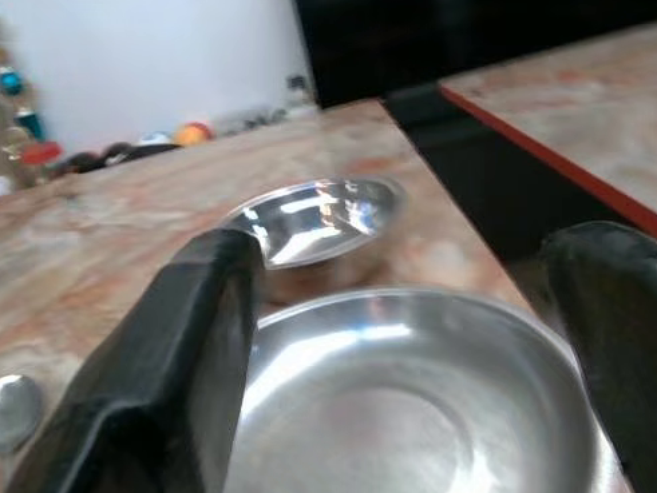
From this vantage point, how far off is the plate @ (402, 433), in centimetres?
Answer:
23.0 centimetres
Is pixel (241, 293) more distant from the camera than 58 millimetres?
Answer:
yep
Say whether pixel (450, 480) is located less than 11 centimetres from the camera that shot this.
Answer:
nope
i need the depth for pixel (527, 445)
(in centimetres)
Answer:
20.2 centimetres
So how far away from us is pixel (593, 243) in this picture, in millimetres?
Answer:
83 millimetres
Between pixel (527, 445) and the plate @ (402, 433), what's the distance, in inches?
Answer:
2.1 inches
